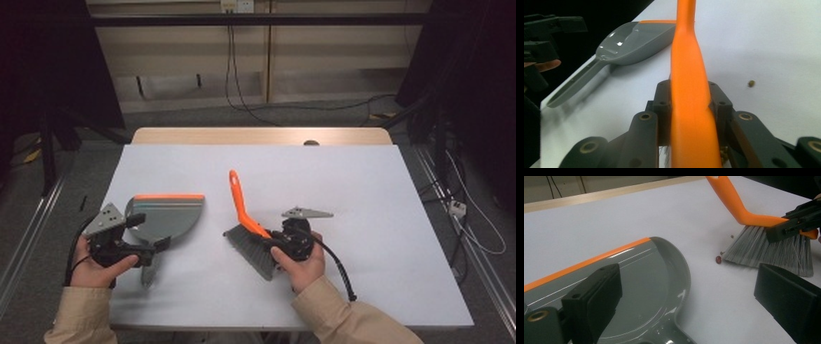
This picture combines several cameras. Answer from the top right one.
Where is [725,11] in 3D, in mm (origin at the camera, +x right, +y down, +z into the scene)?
(82, -111, 233)

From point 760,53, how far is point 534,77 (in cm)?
32.9

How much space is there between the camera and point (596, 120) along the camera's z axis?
0.215m

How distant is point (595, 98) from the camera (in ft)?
0.829

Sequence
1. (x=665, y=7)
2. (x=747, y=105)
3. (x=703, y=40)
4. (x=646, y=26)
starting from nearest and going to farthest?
1. (x=747, y=105)
2. (x=703, y=40)
3. (x=646, y=26)
4. (x=665, y=7)

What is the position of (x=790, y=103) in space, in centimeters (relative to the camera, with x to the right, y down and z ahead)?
(8.8, 1.5, 11.2)

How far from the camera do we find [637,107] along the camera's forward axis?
191 mm

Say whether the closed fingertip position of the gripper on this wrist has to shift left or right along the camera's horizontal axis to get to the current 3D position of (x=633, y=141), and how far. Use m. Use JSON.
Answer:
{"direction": "left", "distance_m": 0.023}

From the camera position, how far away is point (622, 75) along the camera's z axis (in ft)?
0.851

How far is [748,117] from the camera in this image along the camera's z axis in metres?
0.068

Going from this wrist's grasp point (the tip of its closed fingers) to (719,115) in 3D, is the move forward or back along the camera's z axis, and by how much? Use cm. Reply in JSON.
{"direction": "back", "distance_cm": 3.8}

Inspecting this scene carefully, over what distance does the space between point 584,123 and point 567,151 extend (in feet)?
0.131

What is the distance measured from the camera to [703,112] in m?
0.073

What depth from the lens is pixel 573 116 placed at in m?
0.250

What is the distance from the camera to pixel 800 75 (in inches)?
4.76

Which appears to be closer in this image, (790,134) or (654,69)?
(790,134)

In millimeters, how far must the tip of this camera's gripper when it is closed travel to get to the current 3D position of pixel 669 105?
40

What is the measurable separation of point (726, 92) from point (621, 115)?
5.19 inches

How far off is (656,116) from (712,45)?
15.6 cm

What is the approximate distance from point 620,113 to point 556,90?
0.276 meters

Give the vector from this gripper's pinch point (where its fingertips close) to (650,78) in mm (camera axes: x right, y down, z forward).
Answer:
(-40, -13, 103)

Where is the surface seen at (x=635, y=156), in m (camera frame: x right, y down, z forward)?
(-0.011, 0.022, 0.047)

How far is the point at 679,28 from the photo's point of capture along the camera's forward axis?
99mm

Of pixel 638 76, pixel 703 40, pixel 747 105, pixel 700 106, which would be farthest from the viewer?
pixel 638 76

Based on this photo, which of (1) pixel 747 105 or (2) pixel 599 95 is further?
(2) pixel 599 95
